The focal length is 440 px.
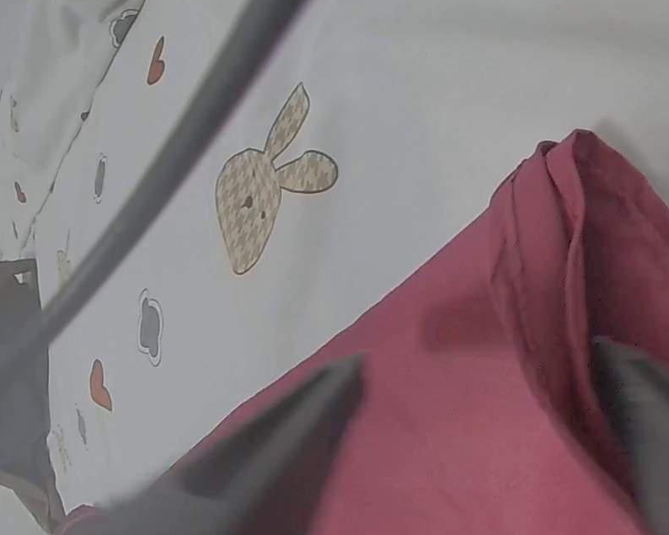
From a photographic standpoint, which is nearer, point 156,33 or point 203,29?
point 203,29

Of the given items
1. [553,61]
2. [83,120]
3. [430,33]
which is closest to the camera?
[553,61]

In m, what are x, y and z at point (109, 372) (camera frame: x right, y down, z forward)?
(-0.193, 0.094, 0.384)

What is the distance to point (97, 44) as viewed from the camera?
426 millimetres

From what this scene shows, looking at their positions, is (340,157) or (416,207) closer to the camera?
(416,207)

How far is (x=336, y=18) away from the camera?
0.538 feet

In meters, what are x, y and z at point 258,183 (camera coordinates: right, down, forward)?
(-0.035, -0.036, 0.201)

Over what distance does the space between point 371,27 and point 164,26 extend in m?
0.26

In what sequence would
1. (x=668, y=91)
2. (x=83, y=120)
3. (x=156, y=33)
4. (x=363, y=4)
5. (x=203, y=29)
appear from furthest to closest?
(x=83, y=120), (x=156, y=33), (x=203, y=29), (x=363, y=4), (x=668, y=91)

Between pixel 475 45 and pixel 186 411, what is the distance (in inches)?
9.80

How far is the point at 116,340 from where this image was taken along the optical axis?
1.197 ft

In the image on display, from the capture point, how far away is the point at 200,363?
0.812 ft

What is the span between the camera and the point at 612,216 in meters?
0.08

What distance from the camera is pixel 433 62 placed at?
128 millimetres

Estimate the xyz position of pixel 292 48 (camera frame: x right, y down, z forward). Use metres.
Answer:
(-0.023, -0.096, 0.186)

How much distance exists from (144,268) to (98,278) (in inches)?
4.98

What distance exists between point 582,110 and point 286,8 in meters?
0.16

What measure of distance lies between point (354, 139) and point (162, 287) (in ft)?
0.61

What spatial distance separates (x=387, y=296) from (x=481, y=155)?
2.20 inches

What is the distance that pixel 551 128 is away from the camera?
100mm

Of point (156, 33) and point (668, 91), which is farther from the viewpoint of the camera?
point (156, 33)

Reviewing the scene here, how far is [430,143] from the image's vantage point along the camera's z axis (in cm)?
13.0

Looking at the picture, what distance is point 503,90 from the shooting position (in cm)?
11.0
